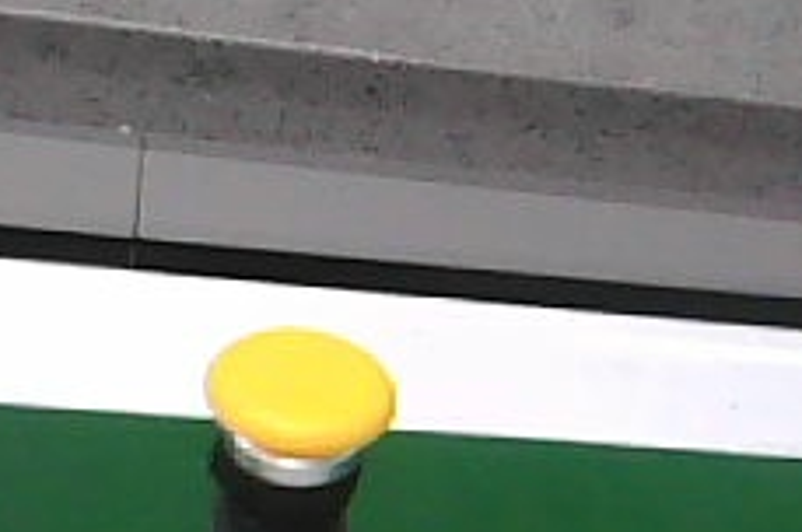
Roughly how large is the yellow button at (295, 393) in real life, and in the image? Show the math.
Actual span ≈ 3.7 cm
Endpoints: (207, 387), (392, 400)
Span in pixels = √((392 - 207)² + (400 - 387)²) = 185 px
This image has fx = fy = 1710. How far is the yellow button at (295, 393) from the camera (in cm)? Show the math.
Distance = focal length · actual span / span in pixels = 1710 · 3.7 / 185 = 34.2 cm
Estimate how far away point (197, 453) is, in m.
0.433
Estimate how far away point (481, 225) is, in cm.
62.9
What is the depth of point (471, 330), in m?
0.623
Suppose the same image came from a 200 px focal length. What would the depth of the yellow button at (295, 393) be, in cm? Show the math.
Distance = focal length · actual span / span in pixels = 200 · 3.7 / 185 = 4.0 cm
